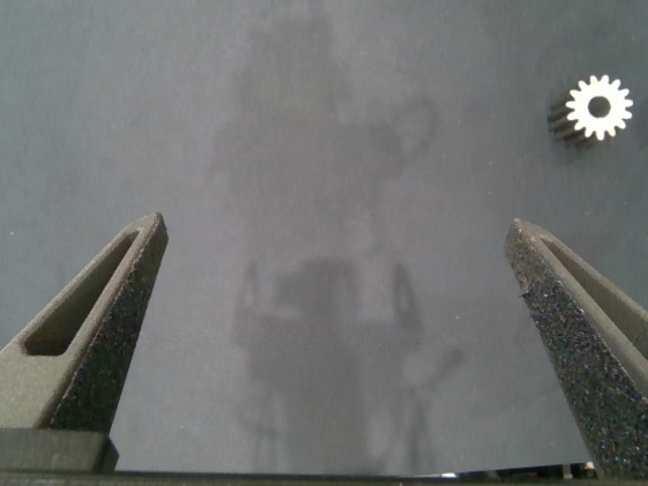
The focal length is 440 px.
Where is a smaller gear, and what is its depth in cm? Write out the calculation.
Pixel: (586, 116)
Edges: (571, 90), (612, 135)
Size in pixels = sqrt((612 - 571)**2 + (135 - 90)**2) = 61 px
Physical size ~ 4.0 cm
Distance from the camera = focal length * physical size / size in pixels = 440 * 4.0 / 61 = 28.9 cm
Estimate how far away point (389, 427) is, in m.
0.318
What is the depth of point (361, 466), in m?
0.319
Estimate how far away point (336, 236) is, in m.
0.322
